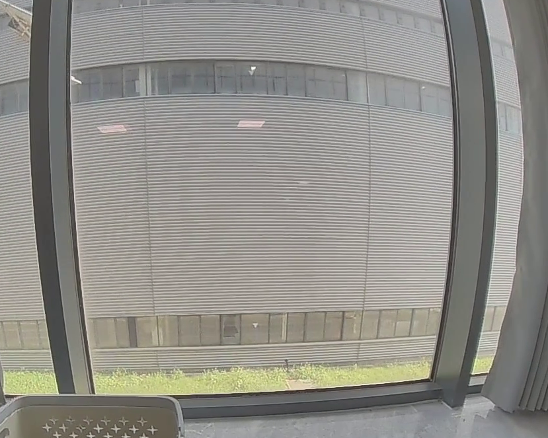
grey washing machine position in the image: not visible
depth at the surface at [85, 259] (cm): 104
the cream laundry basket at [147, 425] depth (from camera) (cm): 58
